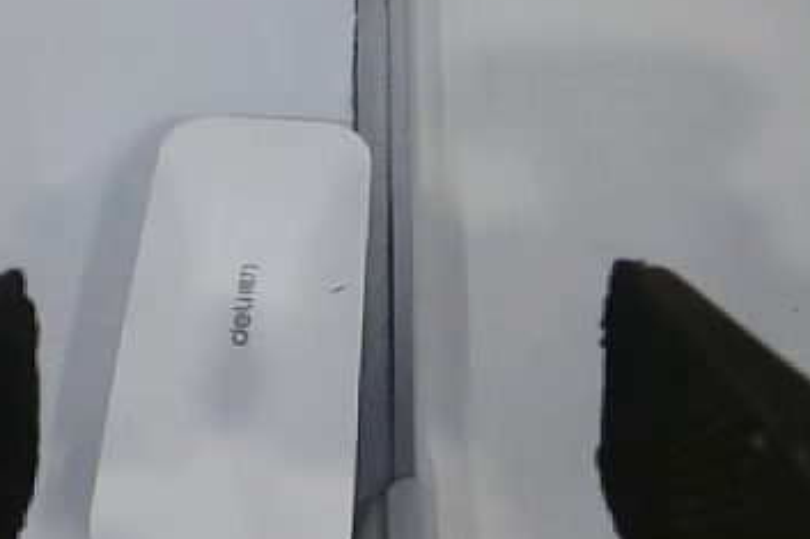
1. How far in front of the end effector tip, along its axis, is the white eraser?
12.8 cm
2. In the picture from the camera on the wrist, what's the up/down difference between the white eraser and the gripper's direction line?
9.8 cm down
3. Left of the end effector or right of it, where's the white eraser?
left
